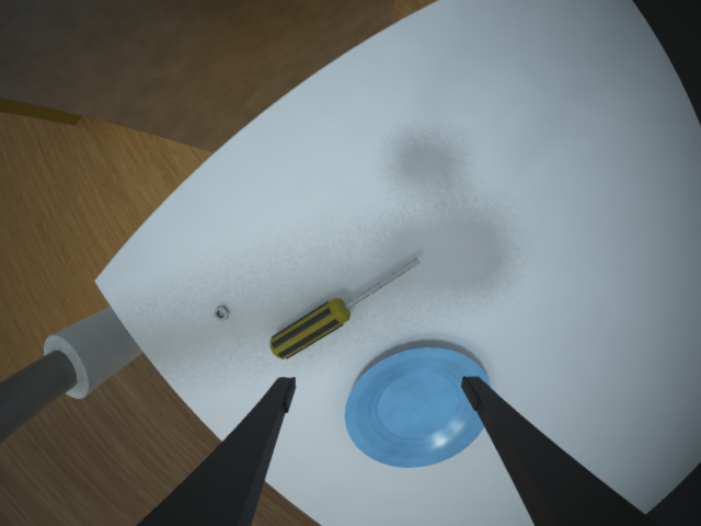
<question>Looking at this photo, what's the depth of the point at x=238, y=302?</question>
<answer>~29.8 centimeters</answer>
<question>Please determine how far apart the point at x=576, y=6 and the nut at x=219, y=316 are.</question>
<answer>~50.1 centimeters</answer>
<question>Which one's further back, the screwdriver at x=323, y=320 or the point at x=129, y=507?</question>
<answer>The point at x=129, y=507</answer>
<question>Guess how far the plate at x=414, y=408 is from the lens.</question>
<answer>~30.9 centimeters</answer>
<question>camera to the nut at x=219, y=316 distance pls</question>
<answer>~29.8 centimeters</answer>
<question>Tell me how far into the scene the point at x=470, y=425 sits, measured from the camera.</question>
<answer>~30.2 centimeters</answer>
